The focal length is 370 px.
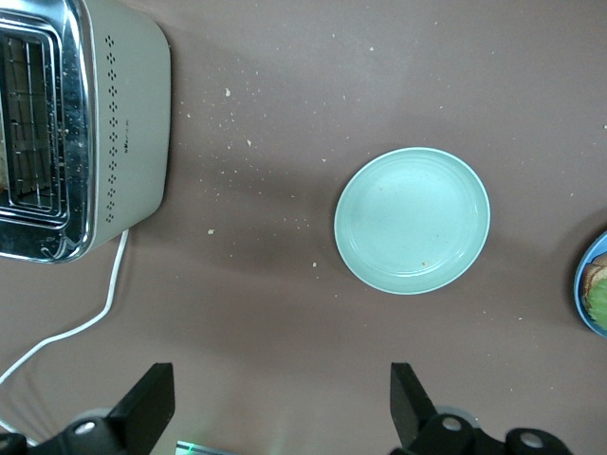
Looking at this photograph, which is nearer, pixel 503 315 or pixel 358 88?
pixel 358 88

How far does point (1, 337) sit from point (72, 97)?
0.51 m

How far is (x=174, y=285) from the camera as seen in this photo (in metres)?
0.54

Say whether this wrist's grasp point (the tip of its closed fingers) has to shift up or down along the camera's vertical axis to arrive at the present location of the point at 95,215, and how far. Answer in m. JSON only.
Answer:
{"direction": "up", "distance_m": 0.077}

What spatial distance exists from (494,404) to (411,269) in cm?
28.2

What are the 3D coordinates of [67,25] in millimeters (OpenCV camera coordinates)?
(-178, -154, 272)

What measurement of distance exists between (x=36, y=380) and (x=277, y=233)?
1.601ft

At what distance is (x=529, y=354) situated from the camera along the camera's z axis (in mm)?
552

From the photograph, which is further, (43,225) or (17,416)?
(17,416)

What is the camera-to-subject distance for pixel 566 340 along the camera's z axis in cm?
54.1

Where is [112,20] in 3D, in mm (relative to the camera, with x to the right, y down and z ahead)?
(-166, -181, 311)

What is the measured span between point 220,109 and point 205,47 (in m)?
0.07

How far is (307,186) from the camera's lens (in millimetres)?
486

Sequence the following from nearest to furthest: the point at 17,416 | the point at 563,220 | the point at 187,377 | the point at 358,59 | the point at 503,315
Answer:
the point at 358,59 < the point at 563,220 < the point at 503,315 < the point at 187,377 < the point at 17,416

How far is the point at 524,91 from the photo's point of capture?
0.44 metres

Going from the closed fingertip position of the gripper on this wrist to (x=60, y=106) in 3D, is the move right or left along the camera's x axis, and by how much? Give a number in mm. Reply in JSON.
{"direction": "left", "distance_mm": 185}

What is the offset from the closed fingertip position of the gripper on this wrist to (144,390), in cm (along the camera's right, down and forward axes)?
(-4.6, -0.8, -3.8)

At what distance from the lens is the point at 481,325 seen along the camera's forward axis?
21.25 inches

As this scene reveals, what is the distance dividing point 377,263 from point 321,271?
0.08m

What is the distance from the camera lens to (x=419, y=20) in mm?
420

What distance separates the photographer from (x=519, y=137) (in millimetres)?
455

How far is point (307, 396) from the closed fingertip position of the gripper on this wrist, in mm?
478

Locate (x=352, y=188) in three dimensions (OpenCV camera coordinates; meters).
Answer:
(0.058, -0.056, 0.471)

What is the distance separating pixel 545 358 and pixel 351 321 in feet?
0.99

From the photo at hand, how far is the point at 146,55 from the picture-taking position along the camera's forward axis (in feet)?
1.22

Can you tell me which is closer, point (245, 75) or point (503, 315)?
point (245, 75)

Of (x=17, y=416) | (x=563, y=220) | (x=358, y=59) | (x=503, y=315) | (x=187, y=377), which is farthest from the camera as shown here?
(x=17, y=416)
